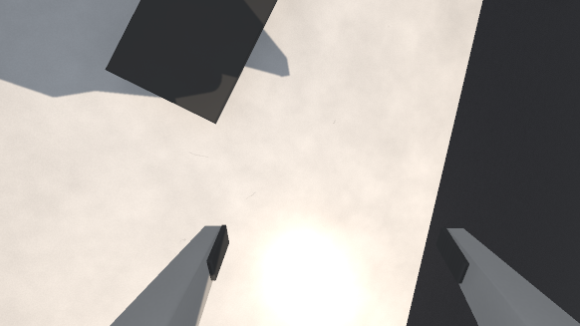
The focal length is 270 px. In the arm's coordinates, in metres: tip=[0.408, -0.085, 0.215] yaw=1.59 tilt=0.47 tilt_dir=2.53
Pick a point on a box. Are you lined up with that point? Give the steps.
Box: at (206, 12)
Going straight down, the gripper lands at: (279, 182)
Gap right in the picture ~ -0.052 m
Gap up in the picture ~ 0.119 m
Picture right, in the arm's axes = (cos(yaw), sin(yaw)) = (cos(1.59), sin(1.59)) = (-0.019, 1.000)
Picture up, in the arm's axes = (-sin(yaw), cos(yaw)) = (-1.000, -0.019)
Move = gap right * picture right + gap up * picture up = -0.052 * (-0.019, 1.000) + 0.119 * (-1.000, -0.019) = (-0.118, -0.054) m
Goal = tip + move = (0.408, -0.085) + (-0.118, -0.054) = (0.290, -0.139) m
Distance to move = sqrt((-0.118)**2 + (-0.054)**2) = 0.130 m
Lined up (within 0.02 m)? 0.130 >= 0.02, so no
